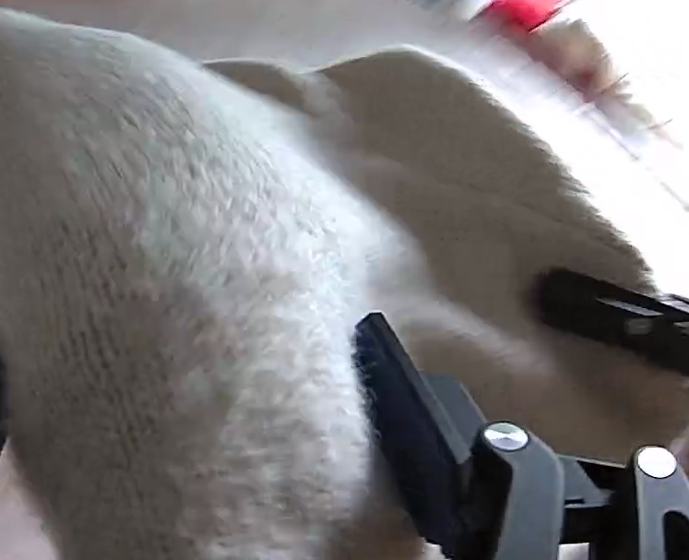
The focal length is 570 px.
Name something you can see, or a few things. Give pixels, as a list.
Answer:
- cream knitted garment (188, 298)

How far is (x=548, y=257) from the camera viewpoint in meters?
0.181

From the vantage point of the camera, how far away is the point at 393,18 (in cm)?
119.4

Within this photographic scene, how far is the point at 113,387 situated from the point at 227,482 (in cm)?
2.3

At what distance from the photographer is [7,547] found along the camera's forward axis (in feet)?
0.832

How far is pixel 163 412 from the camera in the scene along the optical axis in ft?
0.272

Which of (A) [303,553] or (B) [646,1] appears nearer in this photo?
(A) [303,553]

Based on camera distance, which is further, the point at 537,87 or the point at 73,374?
the point at 537,87

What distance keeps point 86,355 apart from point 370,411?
0.171 feet

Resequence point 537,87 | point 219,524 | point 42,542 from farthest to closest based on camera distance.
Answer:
1. point 537,87
2. point 42,542
3. point 219,524

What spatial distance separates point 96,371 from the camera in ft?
0.276

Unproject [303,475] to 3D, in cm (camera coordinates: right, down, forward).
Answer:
(-0.5, 3.1, 8.8)

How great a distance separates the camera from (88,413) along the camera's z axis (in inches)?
3.24

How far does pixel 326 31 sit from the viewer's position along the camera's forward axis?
97.8 centimetres

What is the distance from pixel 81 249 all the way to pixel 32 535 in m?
0.263

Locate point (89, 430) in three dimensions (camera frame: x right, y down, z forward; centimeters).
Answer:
(-3.9, 2.5, 8.2)

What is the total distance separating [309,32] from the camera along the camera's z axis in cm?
94.1

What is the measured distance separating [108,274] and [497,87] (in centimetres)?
112.7
